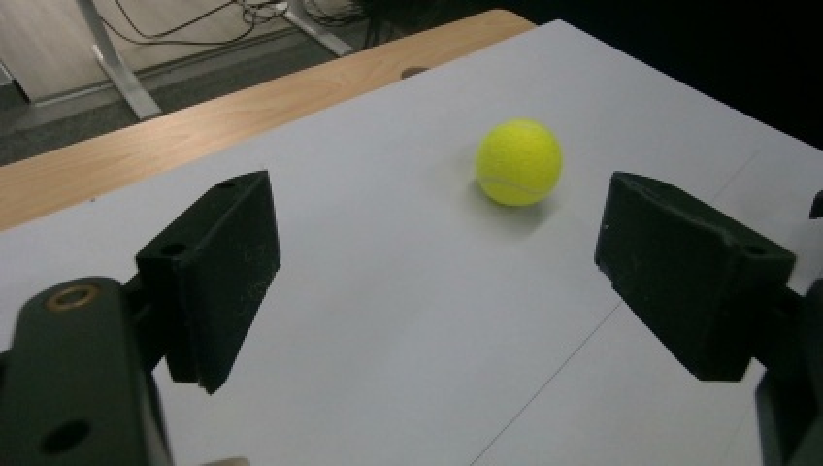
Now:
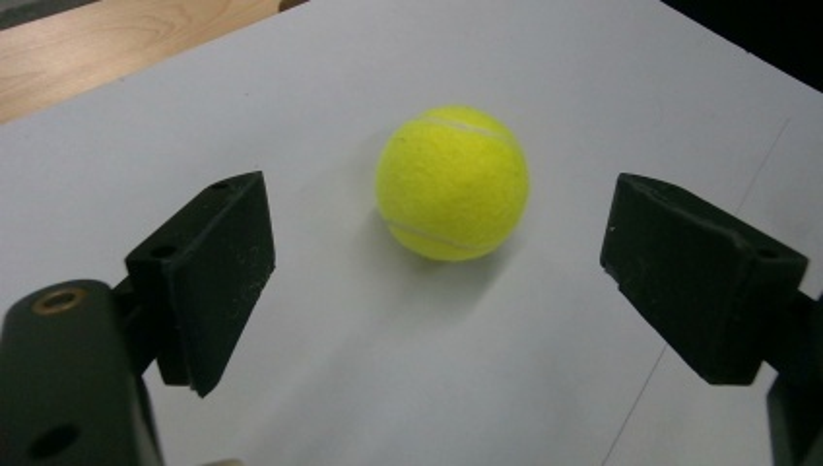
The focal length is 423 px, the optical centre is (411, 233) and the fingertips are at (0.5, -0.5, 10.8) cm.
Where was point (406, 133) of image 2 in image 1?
[495, 130]
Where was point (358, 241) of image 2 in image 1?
[459, 199]
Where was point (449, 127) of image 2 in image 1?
[518, 126]
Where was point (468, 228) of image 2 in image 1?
[528, 177]
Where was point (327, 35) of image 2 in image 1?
[434, 92]
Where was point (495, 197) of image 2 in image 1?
[543, 161]
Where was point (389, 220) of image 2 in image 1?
[483, 178]
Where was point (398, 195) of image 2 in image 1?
[491, 160]
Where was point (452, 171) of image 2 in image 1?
[519, 147]
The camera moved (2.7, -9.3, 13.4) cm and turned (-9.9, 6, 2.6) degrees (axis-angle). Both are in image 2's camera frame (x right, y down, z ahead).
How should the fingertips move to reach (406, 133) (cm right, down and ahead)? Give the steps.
Same point in image 1: (495, 130)
Lens distortion: small
Corrected for the turn = (495, 130) rotated by (9.9, -6, -2.6) degrees = (447, 48)
Parallax in y = 48 - 133 = -85 px
Pixels from centre = 48 - 233 = -185 px
Depth = (focal length · move down - pixels from centre · move ahead) / parallax = (423 · (-9.3) - (-185) · 13.4) / (-85) = (-3933.9 - (-2479)) / (-85) = -1454.9 / (-85) = 17.1 cm
Right of the camera = (x - centre x) · depth / focal length = (406 - 411) · 17.1 / 423 = -0.2 cm
Down from the camera = (y - centre y) · depth / focal length = (133 - 233) · 17.1 / 423 = -4.0 cm
From the fingertips = (right, down, depth) - fingertips = (-0.2, -4.0, 17.1) - (0.5, -0.5, 10.8) = (-0.7, -3.5, 6.3) cm
Between the fingers? no
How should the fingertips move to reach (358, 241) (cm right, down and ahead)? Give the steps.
Same point in image 1: (459, 199)
Lens distortion: small
Corrected for the turn = (459, 199) rotated by (9.9, -6, -2.6) degrees = (412, 123)
Parallax in y = 123 - 241 = -118 px
Pixels from centre = 123 - 233 = -110 px
Depth = (focal length · move down - pixels from centre · move ahead) / parallax = (423 · (-9.3) - (-110) · 13.4) / (-118) = (-3933.9 - (-1474)) / (-118) = -2459.9 / (-118) = 20.8 cm
Right of the camera = (x - centre x) · depth / focal length = (358 - 411) · 20.8 / 423 = -2.6 cm
Down from the camera = (y - centre y) · depth / focal length = (241 - 233) · 20.8 / 423 = 0.4 cm
From the fingertips = (right, down, depth) - fingertips = (-2.6, 0.4, 20.8) - (0.5, -0.5, 10.8) = (-3.1, 0.9, 10.0) cm
Between the fingers? no
